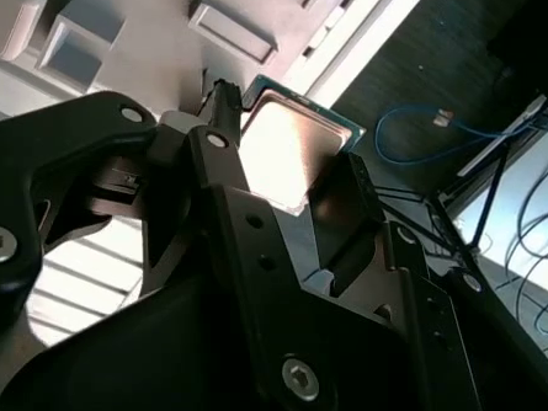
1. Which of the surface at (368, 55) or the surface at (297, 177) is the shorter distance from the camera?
The surface at (297, 177)
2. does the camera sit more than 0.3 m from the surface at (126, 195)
No
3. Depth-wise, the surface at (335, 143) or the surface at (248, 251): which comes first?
The surface at (248, 251)
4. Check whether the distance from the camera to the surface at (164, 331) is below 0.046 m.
No
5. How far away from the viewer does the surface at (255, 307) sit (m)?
About 0.073 m
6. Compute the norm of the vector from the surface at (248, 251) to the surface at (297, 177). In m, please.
About 0.075 m
